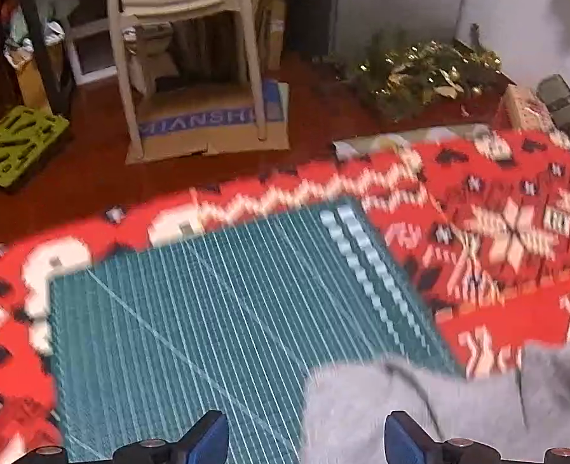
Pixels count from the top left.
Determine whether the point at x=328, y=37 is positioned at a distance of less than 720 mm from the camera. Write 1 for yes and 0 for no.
0

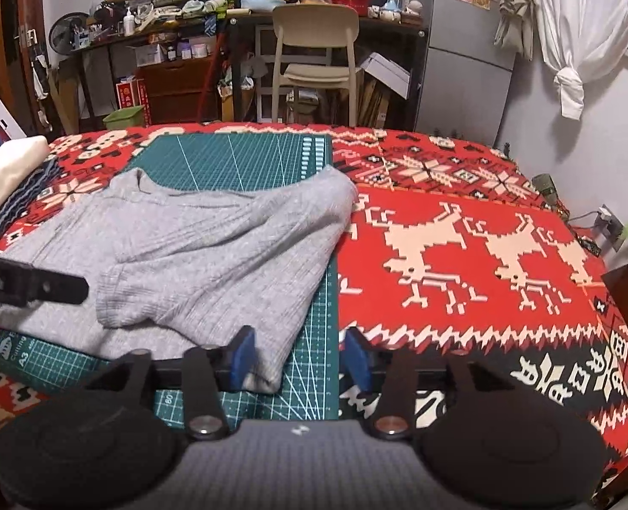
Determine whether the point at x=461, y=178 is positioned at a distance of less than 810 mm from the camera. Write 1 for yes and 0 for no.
1

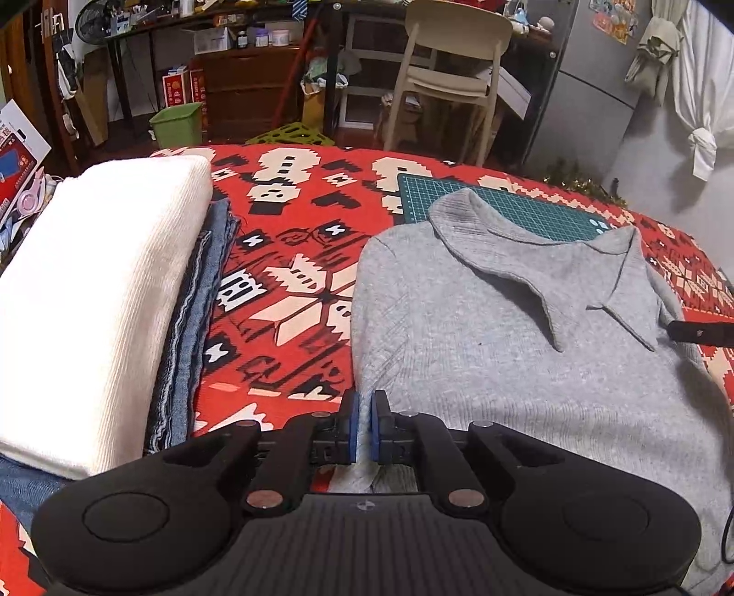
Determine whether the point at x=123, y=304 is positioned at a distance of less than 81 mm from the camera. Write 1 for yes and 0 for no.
0

